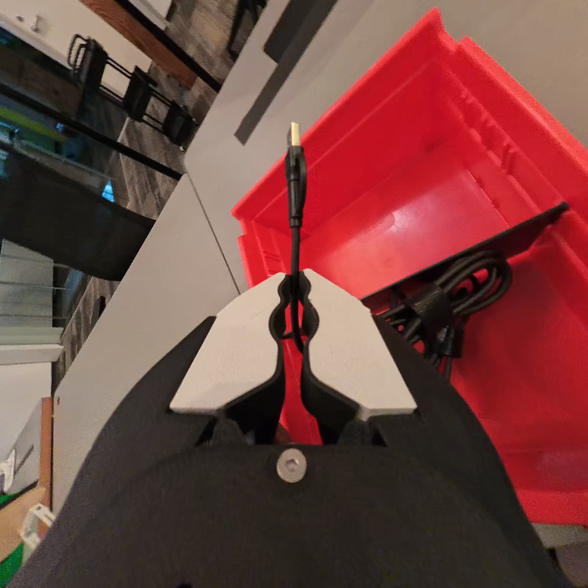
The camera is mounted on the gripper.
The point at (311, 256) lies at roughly 31 cm from the camera.
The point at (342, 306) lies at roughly 10 cm from the camera.
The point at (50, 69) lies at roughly 341 cm from the camera.
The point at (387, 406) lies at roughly 6 cm from the camera.
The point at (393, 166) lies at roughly 25 cm from the camera.
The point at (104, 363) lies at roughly 76 cm from the camera.
